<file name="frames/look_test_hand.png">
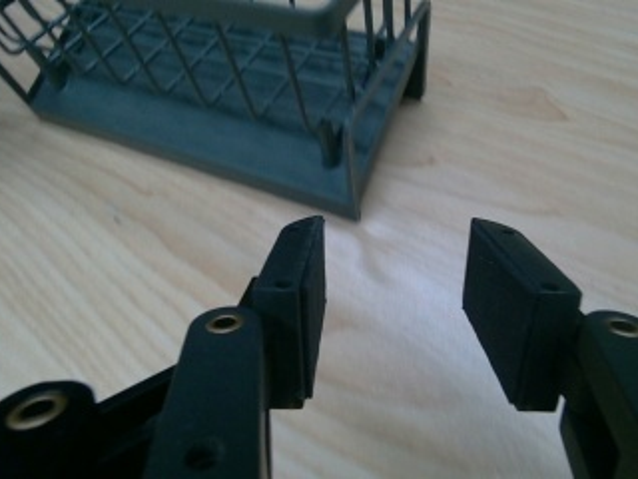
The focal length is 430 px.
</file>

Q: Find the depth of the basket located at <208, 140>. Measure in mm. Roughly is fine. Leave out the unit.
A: 235
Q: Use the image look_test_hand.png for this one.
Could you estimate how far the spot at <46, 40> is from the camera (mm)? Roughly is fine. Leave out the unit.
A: 342
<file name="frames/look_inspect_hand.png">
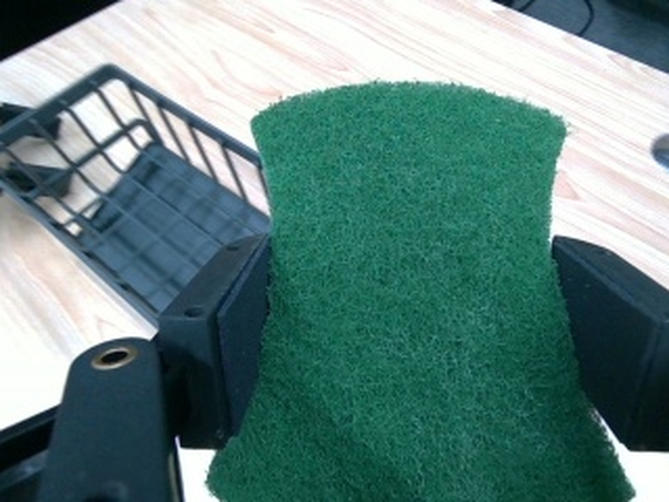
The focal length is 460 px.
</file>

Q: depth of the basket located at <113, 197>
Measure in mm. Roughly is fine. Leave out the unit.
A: 318
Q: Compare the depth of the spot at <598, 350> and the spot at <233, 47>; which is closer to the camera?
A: spot at <598, 350>
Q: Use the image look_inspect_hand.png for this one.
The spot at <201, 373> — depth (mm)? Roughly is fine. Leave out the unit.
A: 70
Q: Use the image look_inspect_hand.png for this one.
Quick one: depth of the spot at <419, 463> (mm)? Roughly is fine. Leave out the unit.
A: 77
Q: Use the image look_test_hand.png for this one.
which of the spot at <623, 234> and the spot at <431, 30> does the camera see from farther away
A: spot at <431, 30>
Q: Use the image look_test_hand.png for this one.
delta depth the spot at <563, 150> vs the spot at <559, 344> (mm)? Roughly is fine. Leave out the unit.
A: 139
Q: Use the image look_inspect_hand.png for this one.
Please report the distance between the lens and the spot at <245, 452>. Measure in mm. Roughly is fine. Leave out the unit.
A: 84
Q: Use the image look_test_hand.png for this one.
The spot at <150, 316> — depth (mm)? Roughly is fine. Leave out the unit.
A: 202
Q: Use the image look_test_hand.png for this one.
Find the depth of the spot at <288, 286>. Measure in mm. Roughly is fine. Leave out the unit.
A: 79
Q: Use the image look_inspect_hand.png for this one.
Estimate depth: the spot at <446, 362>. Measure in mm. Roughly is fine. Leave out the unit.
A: 82
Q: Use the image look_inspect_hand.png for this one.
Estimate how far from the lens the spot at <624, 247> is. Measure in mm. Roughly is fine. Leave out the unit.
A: 291
